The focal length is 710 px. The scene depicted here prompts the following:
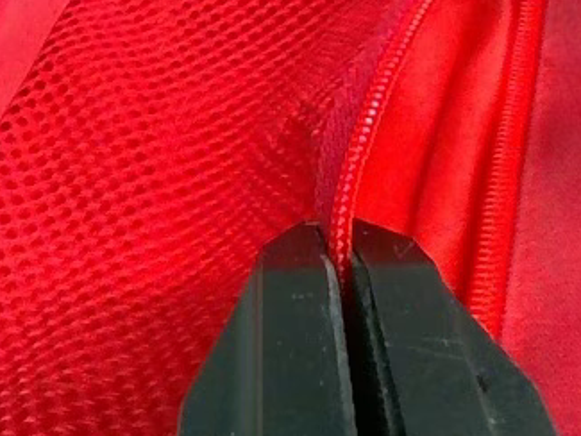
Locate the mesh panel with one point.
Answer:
(138, 122)

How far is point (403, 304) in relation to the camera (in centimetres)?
7.1

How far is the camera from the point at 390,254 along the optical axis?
0.079 metres

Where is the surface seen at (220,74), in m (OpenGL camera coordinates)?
(-0.014, 0.029, -0.140)

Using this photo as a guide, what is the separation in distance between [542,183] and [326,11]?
5.6cm

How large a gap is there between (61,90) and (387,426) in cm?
11.3

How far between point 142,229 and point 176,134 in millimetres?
21

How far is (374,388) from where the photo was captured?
6.7 cm

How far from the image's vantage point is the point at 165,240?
0.394 ft

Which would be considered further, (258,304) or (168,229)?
(168,229)

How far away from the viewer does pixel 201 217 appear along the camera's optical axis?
4.80 inches

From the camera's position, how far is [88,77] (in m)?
0.148

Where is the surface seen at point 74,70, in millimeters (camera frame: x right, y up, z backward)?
(-47, 32, -150)

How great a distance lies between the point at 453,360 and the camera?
66 millimetres

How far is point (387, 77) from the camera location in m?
0.102

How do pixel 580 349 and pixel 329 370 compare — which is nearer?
pixel 329 370

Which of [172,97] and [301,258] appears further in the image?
[172,97]

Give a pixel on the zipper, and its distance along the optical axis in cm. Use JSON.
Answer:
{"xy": [395, 54], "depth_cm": 10.6}

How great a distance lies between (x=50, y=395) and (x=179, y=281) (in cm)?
2.6
